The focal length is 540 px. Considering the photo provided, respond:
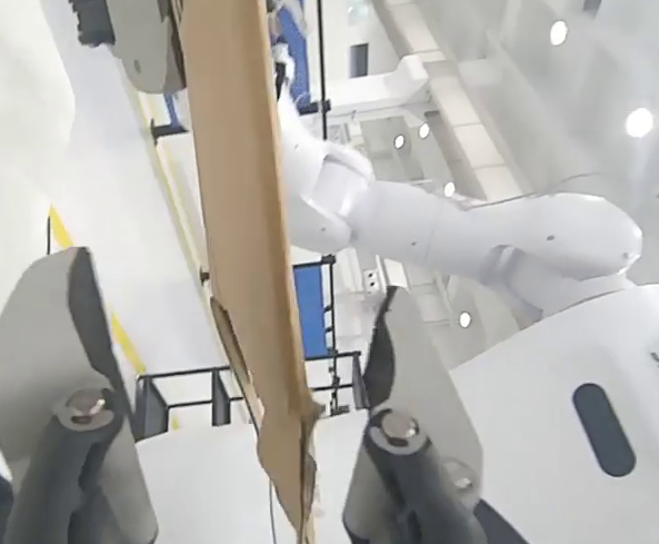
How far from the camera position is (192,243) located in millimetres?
4329

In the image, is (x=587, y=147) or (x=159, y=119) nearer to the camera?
(x=159, y=119)

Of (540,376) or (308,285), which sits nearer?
(540,376)

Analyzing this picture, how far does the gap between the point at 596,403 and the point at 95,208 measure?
2.235 meters

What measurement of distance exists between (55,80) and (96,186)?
1.889m

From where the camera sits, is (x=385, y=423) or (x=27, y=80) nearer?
(x=385, y=423)

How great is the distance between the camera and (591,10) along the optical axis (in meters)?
5.045

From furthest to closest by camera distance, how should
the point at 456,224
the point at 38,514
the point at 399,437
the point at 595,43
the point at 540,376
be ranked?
1. the point at 595,43
2. the point at 456,224
3. the point at 540,376
4. the point at 399,437
5. the point at 38,514

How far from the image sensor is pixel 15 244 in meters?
0.433

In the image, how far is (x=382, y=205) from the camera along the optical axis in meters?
0.613

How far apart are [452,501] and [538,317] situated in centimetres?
55.1

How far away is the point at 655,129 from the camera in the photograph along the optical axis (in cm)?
474.3

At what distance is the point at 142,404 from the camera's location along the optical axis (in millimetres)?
2449

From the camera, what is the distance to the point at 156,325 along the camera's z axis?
2.930m

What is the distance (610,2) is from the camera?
190.80 inches

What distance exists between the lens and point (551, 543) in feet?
1.225

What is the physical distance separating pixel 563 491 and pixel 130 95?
3230mm

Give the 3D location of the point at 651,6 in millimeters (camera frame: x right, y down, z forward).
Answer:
(2524, -2085, 4526)

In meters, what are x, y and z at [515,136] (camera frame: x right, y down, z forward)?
(1.980, -1.454, 6.101)

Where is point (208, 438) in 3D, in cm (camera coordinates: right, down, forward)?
(-11.9, 16.5, 50.9)

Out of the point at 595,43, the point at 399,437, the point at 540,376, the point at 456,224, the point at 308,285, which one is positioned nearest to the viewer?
the point at 399,437

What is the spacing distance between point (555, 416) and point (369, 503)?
0.372m

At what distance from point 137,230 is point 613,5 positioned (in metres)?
4.459
